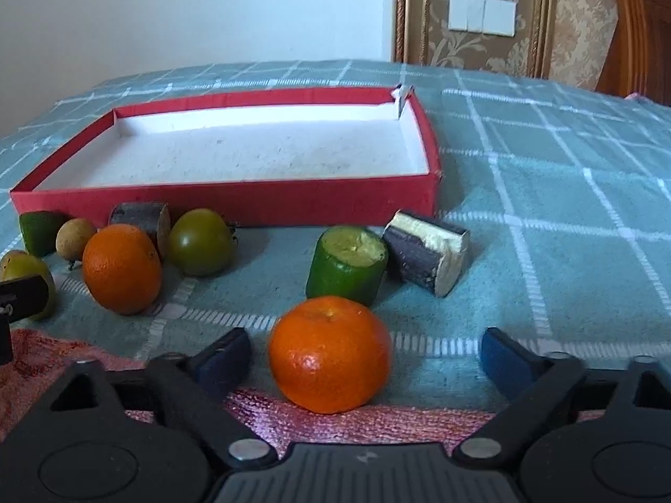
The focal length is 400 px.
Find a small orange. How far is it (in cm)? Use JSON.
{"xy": [330, 348], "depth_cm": 12.2}
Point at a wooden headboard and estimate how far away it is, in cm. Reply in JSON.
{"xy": [658, 45], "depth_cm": 80.7}
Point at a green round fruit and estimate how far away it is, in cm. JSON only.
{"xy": [200, 243], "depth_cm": 18.3}
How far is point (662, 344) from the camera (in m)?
0.156
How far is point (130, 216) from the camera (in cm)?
18.5
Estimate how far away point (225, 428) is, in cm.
6.1
